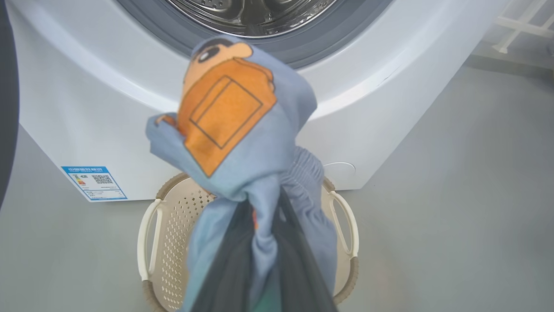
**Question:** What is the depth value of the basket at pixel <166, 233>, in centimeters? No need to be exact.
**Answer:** 34

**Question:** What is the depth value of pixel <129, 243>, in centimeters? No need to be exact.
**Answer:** 41

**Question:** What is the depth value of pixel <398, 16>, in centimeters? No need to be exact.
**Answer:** 26

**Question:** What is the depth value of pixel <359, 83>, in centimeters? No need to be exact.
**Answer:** 32

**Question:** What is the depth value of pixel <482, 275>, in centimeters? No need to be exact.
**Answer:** 48

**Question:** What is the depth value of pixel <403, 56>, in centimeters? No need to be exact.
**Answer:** 30

